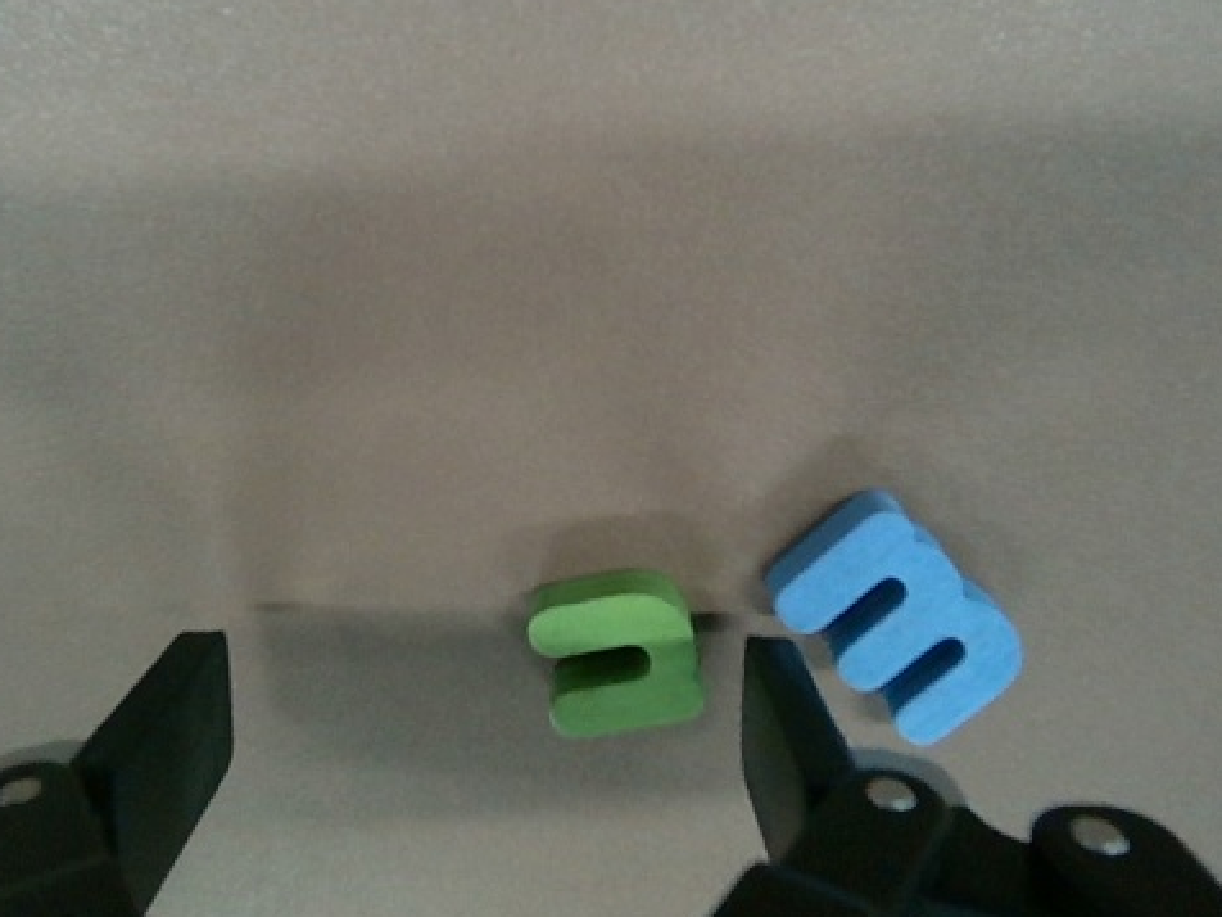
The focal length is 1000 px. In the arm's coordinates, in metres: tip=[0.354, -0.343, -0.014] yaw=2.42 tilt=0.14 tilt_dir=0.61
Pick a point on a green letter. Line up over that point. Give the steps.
Green letter: at (619, 648)
Spot straight below the gripper: (484, 703)
Offset right in the picture ≈ 0.022 m
Offset up in the picture ≈ 0.014 m
Picture right, in the arm's axes = (cos(yaw), sin(yaw)) = (cos(2.42), sin(2.42)) = (-0.751, 0.661)
Picture up, in the arm's axes = (-sin(yaw), cos(yaw)) = (-0.661, -0.751)
Move = offset right × picture right + offset up × picture up = 0.022 × (-0.751, 0.661) + 0.014 × (-0.661, -0.751) = (-0.026, 0.004) m
Target = tip + move = (0.354, -0.343) + (-0.026, 0.004) = (0.328, -0.339) m
Distance to move = √((-0.026)² + 0.004²) = 0.026 m
Lined up to begin with (within 0.02 m)? 0.026 ≥ 0.02, so no
